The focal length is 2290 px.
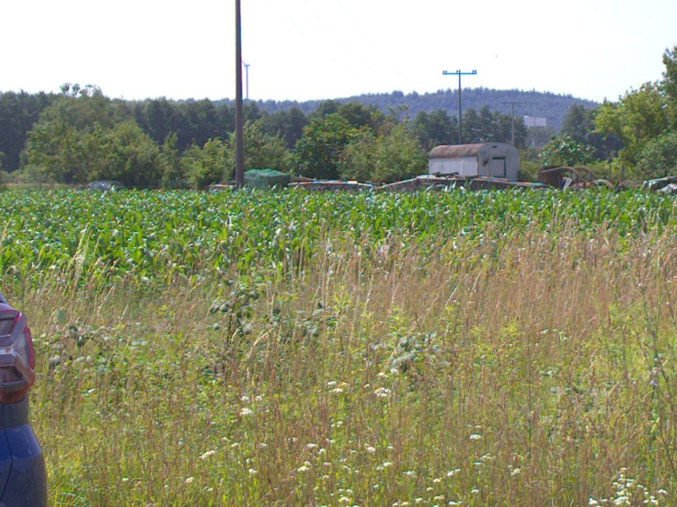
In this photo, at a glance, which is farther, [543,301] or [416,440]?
[543,301]

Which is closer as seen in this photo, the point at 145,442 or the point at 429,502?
the point at 429,502

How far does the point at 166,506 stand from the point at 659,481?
7.44 ft

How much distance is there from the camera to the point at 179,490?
8.95 metres

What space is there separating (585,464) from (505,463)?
1.63 feet

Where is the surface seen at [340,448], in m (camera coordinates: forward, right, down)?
(8.68, 0.01, 0.73)

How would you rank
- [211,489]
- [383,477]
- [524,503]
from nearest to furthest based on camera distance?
1. [524,503]
2. [383,477]
3. [211,489]

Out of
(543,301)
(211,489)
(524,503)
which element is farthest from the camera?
(543,301)

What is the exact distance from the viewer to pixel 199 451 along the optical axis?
9221 mm

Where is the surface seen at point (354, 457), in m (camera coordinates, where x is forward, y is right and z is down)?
(8.99, 0.06, 0.79)

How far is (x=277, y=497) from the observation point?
8.77 meters

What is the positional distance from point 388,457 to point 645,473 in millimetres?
1154

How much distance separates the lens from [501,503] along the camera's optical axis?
8030mm

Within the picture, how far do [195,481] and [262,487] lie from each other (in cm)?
62

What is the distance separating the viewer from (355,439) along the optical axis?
28.6 ft

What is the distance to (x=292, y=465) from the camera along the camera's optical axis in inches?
344

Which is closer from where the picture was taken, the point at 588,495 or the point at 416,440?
the point at 588,495

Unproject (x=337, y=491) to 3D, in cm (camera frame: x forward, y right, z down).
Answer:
(794, 0, 82)

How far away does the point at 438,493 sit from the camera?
818cm

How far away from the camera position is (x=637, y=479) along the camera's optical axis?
7.64 meters

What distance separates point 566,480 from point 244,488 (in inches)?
56.9

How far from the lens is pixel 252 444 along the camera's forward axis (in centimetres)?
939

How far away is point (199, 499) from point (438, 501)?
4.30ft
